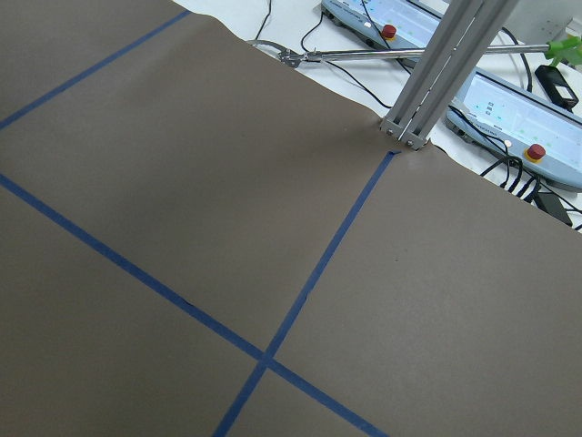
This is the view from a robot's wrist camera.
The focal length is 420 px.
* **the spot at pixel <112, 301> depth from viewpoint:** 405 mm.
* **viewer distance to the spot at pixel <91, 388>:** 360 mm.
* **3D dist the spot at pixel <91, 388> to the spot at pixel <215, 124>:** 342 mm.
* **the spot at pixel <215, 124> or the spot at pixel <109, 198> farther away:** The spot at pixel <215, 124>.
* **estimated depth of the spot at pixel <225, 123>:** 563 mm.
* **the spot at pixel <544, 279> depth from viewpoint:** 536 mm.
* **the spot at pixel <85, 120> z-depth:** 516 mm.
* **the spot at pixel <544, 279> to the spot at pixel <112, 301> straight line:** 512 mm.
